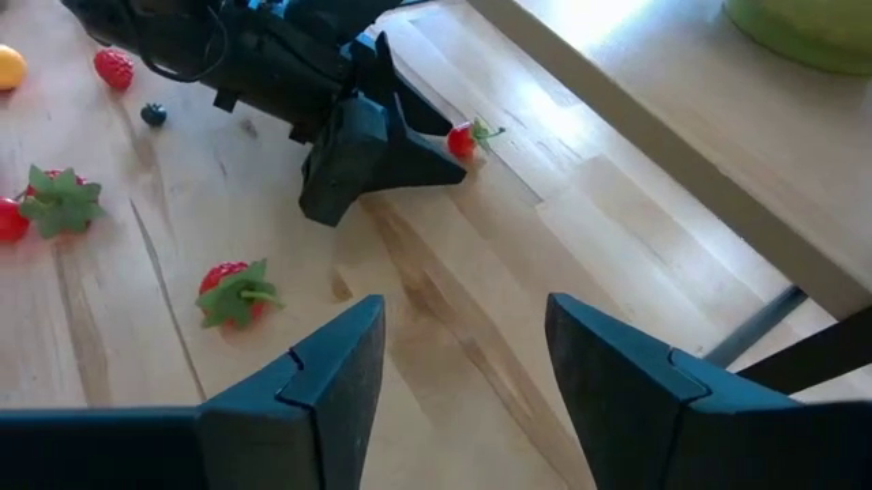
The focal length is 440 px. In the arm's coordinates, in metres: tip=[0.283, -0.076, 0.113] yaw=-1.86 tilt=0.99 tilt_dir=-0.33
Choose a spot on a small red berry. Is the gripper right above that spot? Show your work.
Small red berry: pixel (463, 139)
Going straight down, the gripper lands at: (436, 437)
Error right in the image ~ 0.018 m
Error up in the image ~ 0.194 m
Image right, in the arm's axes = (cos(yaw), sin(yaw)) = (cos(-1.86), sin(-1.86)) = (-0.285, -0.958)
Image up, in the arm's axes = (-sin(yaw), cos(yaw)) = (0.958, -0.285)
Move = error right * image right + error up * image up = 0.018 * (-0.285, -0.958) + 0.194 * (0.958, -0.285) = (0.181, -0.073) m
Goal = tip + move = (0.283, -0.076) + (0.181, -0.073) = (0.464, -0.149) m
Distance to move = sqrt(0.181**2 + (-0.073)**2) = 0.195 m
Lined up (within 0.02 m)? 0.195 >= 0.02, so no
